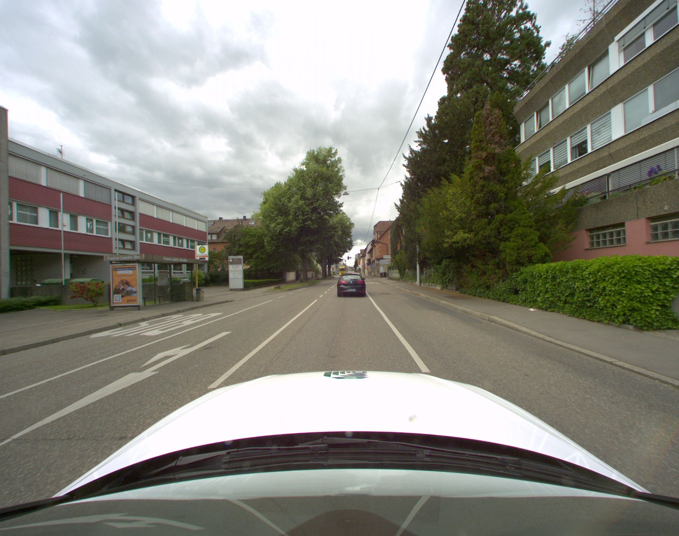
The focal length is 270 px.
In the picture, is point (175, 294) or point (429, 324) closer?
point (429, 324)

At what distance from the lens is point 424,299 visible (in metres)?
13.7

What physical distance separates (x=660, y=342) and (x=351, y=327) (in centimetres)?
606

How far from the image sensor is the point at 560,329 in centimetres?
608

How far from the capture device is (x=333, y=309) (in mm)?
10774

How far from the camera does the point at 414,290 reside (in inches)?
698

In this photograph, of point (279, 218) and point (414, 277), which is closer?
point (414, 277)

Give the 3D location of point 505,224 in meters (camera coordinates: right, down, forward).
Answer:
(6.37, -1.65, 10.14)

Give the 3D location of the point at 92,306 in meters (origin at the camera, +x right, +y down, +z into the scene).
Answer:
(-13.99, 2.18, 15.15)

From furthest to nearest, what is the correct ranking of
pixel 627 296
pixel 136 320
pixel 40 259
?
pixel 40 259 > pixel 136 320 > pixel 627 296

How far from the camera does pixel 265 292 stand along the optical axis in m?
23.4

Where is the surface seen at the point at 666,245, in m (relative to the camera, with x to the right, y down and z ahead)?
(9.36, -0.65, 7.49)

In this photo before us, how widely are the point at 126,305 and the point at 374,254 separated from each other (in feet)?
200

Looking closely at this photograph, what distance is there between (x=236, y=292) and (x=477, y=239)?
19.7 metres

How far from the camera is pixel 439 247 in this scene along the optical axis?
14.2m

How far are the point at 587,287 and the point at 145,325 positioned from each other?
13691 mm

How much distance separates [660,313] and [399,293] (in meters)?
12.5

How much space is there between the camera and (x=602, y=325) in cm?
614

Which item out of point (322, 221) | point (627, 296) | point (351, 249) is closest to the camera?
point (627, 296)

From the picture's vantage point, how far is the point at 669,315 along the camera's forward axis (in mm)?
5571

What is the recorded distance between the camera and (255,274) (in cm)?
3839

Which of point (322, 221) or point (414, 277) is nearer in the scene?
point (414, 277)

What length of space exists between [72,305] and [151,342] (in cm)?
1497
